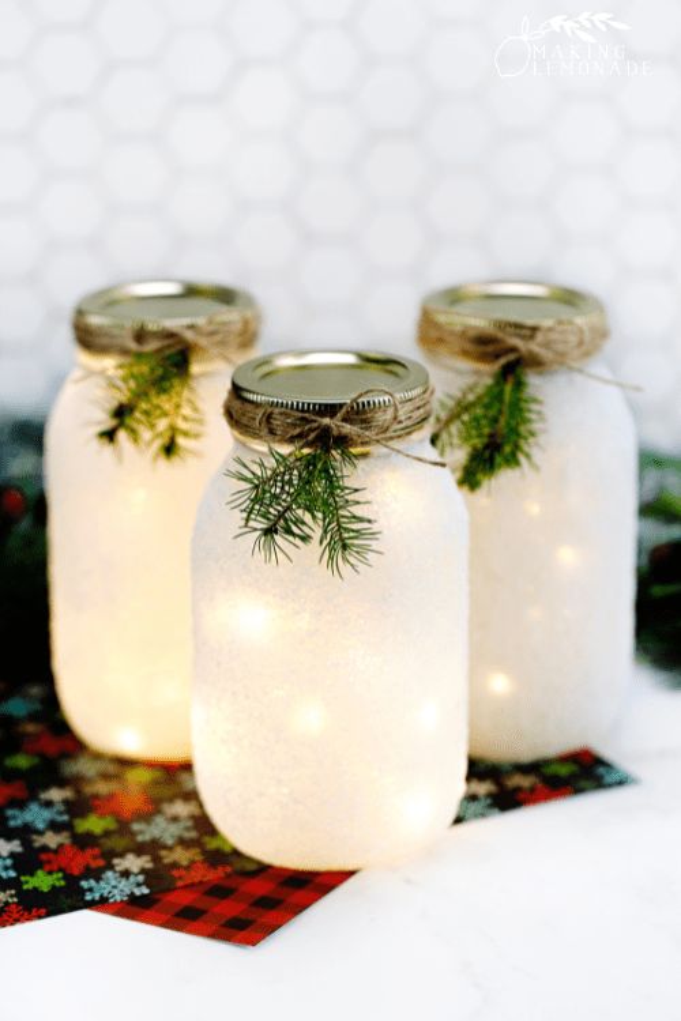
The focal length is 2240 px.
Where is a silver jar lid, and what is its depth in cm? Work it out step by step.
Pixel: (328, 394)
Endpoints: (228, 396), (429, 391)
Size in pixels = √((429 − 228)² + (396 − 391)²) = 201 px
True size ≈ 6.9 cm
Depth = focal length × true size / size in pixels = 2240 × 6.9 / 201 = 76.9 cm
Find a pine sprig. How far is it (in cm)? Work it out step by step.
Pixel: (304, 507)
Endpoints: (229, 471), (376, 539)
Size in pixels = √((376 − 229)² + (539 − 471)²) = 162 px
True size ≈ 5.4 cm
Depth = focal length × true size / size in pixels = 2240 × 5.4 / 162 = 74.7 cm
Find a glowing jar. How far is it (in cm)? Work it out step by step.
Pixel: (335, 645)
Endpoints: (323, 866), (347, 351)
Size in pixels = √((347 − 323)² + (866 − 351)²) = 516 px
True size ≈ 17.9 cm
Depth = focal length × true size / size in pixels = 2240 × 17.9 / 516 = 77.7 cm
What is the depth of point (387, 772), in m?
0.785
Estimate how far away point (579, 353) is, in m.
0.844
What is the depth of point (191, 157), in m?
0.967
